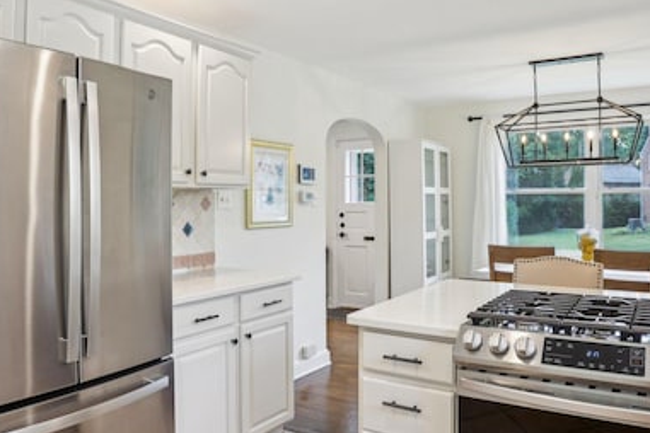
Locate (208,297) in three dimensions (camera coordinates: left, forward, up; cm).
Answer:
(51, 249, -36)

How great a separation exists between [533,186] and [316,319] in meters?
2.82

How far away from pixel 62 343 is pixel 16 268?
28 cm

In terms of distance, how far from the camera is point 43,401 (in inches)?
69.8

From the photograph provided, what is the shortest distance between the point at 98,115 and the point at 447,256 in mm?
4540

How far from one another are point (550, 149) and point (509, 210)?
0.77 metres

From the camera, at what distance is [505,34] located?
3393 mm

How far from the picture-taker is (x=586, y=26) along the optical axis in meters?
3.19

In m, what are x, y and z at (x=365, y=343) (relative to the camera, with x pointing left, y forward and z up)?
(-0.15, 1.92, -0.45)

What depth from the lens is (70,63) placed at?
70.9 inches

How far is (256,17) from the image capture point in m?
3.13

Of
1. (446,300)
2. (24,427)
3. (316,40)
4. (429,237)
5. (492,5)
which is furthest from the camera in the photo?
(429,237)

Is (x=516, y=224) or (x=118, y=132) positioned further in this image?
(x=516, y=224)

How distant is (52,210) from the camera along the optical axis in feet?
5.75

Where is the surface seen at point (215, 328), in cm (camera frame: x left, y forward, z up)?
(49, 255, -51)

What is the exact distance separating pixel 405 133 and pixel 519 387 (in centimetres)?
436

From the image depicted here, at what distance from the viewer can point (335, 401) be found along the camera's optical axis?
357 centimetres

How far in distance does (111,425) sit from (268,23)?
2.28 m

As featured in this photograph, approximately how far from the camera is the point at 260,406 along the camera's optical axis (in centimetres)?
281

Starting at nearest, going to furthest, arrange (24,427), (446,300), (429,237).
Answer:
(24,427), (446,300), (429,237)

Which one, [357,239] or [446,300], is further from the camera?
[357,239]

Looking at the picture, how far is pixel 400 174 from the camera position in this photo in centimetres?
538

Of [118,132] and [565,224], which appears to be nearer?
[118,132]
